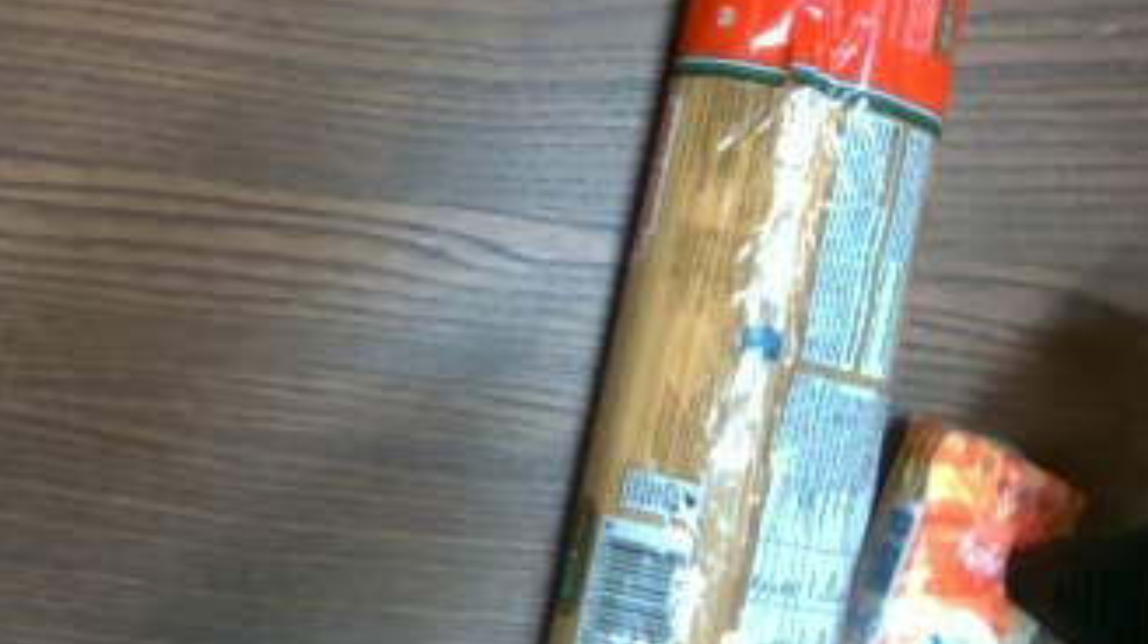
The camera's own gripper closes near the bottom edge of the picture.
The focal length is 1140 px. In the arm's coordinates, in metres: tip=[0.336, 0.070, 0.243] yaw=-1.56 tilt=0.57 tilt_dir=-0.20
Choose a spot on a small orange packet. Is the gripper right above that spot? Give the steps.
Small orange packet: at (974, 502)
Going straight down, the gripper lands at: (441, 419)
Offset right in the image ≈ 0.155 m
Offset up in the image ≈ -0.023 m
Image right, in the arm's axes = (cos(yaw), sin(yaw)) = (cos(-1.56), sin(-1.56)) = (0.011, -1.000)
Image up, in the arm's axes = (-sin(yaw), cos(yaw)) = (1.000, 0.011)
Move = offset right · image right + offset up · image up = 0.155 · (0.011, -1.000) + (-0.023) · (1.000, 0.011) = (-0.021, -0.155) m
Goal = tip + move = (0.336, 0.070) + (-0.021, -0.155) = (0.315, -0.085) m
Distance to move = √((-0.021)² + (-0.155)²) = 0.156 m
Lined up (within 0.02 m)? 0.156 ≥ 0.02, so no
